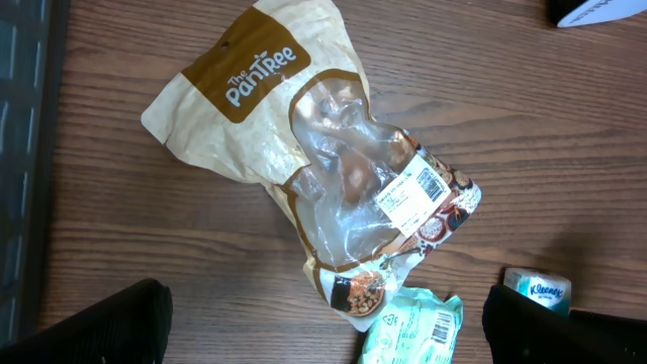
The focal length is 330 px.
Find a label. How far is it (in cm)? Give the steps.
Location: (412, 192)
Edges: (390, 219), (436, 172)
Size in the image = √((436 - 390)² + (219 - 172)²) = 66 px
Actual size ≈ 4.8 cm
Distance = focal length × actual size / size in the image = 330 × 4.8 / 66 = 24.0 cm
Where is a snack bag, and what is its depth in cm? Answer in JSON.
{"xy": [272, 111], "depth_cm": 20.2}
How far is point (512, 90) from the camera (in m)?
0.281
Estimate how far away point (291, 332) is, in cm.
26.3
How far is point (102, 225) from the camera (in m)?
0.233
